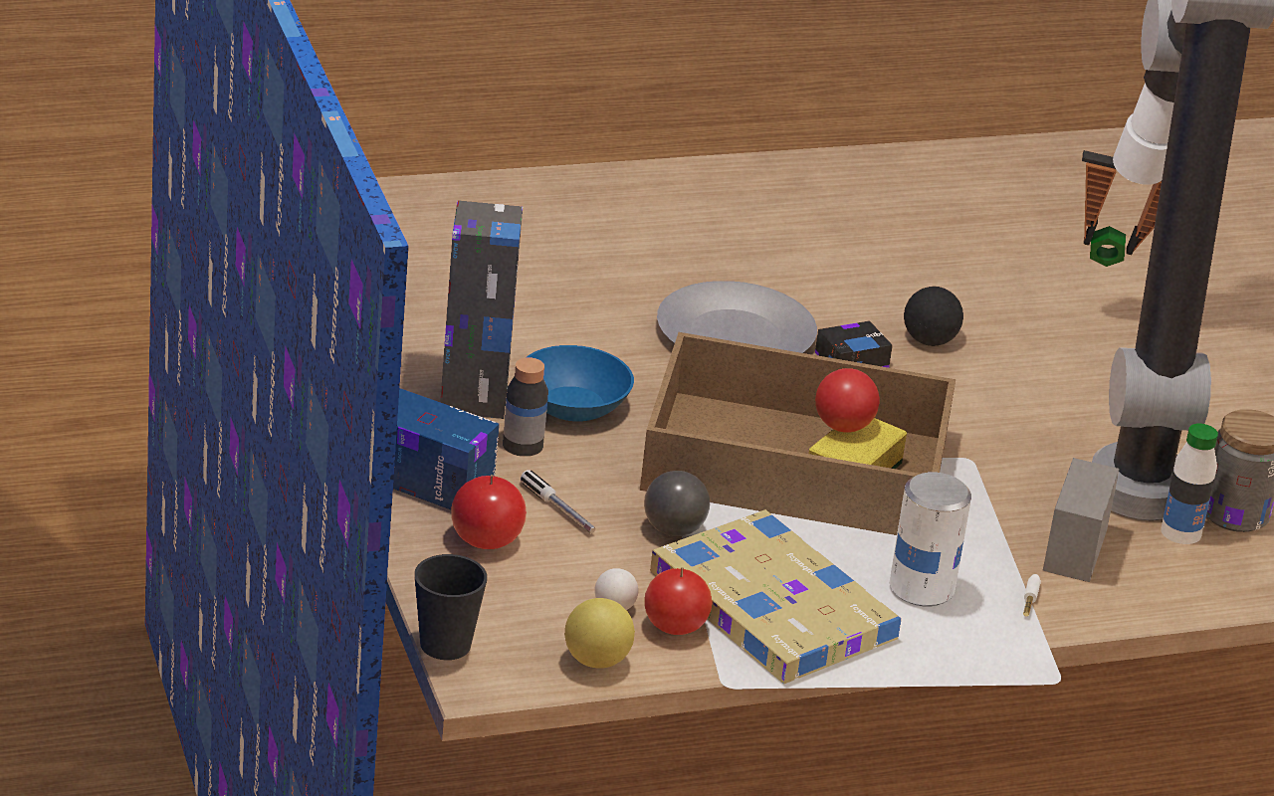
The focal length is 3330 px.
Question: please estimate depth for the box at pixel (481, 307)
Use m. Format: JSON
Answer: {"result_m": 3.45}

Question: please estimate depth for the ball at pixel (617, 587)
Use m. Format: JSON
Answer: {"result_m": 3.22}

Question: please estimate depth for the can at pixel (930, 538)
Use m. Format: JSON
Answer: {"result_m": 3.26}

